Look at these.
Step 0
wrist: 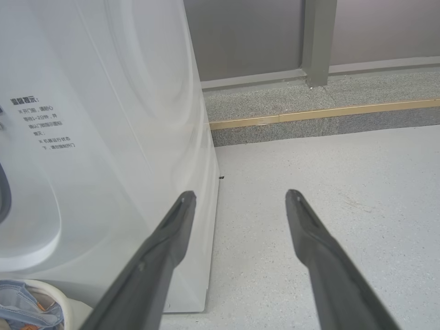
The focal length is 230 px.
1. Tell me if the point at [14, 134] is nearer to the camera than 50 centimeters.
Yep.
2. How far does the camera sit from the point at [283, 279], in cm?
50 centimeters.
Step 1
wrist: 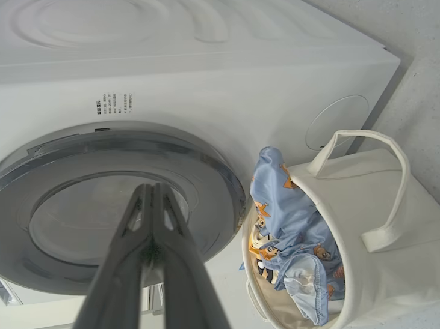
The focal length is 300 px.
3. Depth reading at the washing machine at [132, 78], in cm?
35 centimeters.
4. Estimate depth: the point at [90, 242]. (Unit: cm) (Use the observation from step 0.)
30 centimeters.
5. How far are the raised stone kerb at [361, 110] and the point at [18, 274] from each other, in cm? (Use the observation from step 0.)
106 centimeters.
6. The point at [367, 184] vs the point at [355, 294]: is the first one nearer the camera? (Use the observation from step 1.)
Nope.
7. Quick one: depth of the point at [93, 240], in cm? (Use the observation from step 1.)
58 centimeters.
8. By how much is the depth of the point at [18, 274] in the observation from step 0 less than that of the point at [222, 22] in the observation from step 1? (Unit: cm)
14 centimeters.
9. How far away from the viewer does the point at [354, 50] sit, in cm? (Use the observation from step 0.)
100 centimeters.
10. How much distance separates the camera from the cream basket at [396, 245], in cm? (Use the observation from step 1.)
42 centimeters.
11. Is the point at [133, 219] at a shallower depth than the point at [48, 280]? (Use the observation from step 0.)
Yep.
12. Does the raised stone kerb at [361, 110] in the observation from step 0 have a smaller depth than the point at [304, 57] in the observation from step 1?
Nope.
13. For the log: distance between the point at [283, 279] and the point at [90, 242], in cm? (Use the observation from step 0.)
40 centimeters.
